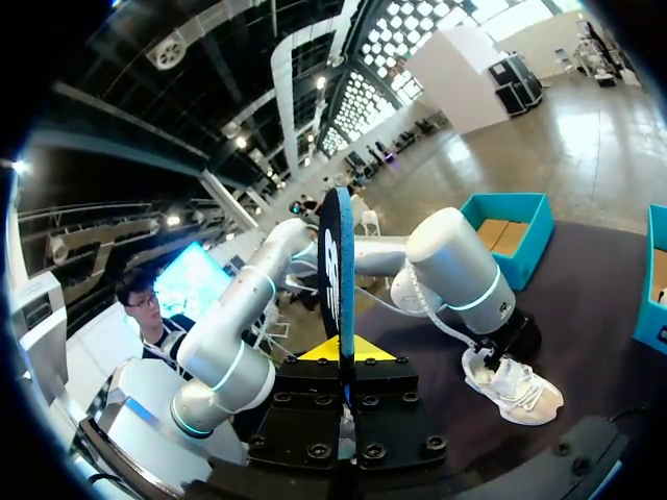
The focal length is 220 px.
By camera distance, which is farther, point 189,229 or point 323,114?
point 323,114

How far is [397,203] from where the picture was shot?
4.580m

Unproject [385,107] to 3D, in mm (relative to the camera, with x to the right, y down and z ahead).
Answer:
(1297, -5246, 6388)

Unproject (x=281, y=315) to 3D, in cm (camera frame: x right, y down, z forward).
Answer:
(-143.6, 127.2, 448.4)

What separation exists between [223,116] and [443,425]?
6643 millimetres

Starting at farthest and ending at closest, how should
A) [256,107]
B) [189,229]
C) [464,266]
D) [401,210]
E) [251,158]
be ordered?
1. [251,158]
2. [189,229]
3. [256,107]
4. [401,210]
5. [464,266]

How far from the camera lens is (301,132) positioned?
719.8cm

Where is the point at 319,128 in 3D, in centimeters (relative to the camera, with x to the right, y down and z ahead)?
(-110.0, -487.1, 730.9)

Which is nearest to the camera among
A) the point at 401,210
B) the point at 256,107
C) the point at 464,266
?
the point at 464,266

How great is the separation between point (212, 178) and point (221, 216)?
1669 millimetres

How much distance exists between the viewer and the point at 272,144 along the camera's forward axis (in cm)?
697.1

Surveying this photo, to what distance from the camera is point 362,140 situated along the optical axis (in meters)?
7.157

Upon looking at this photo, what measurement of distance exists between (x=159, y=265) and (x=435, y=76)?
9415 millimetres

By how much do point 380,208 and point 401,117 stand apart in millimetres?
4083

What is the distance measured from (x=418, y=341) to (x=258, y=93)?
6.398 m

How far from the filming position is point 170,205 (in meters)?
4.901

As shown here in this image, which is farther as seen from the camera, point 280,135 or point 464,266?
point 280,135

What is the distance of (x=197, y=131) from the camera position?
3.999 metres

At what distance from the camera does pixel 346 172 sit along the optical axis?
7.525m

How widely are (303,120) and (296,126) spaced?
384 millimetres

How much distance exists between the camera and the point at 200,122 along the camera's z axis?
3.791 m

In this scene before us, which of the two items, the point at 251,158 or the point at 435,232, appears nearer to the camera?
the point at 435,232

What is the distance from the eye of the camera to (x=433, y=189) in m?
3.778
